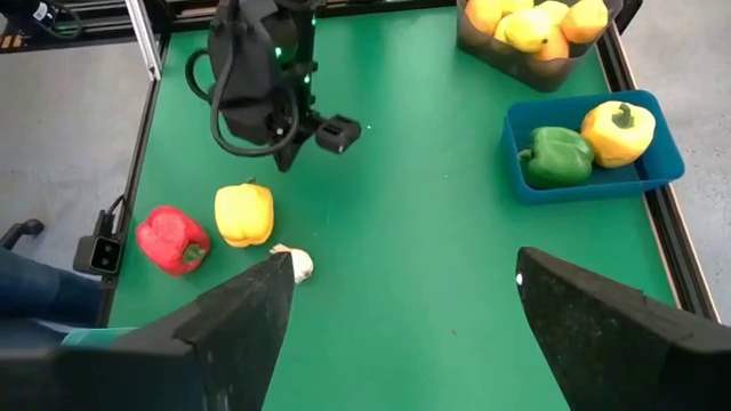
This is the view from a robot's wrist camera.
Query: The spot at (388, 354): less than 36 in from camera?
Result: yes
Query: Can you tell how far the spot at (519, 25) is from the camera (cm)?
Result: approximately 50.0 cm
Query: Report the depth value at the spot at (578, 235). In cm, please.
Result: approximately 47.3 cm
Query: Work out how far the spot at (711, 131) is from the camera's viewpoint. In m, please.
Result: approximately 1.351 m
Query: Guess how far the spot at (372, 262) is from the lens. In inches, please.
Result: approximately 19.2 in
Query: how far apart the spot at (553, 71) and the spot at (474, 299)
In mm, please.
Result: approximately 333 mm
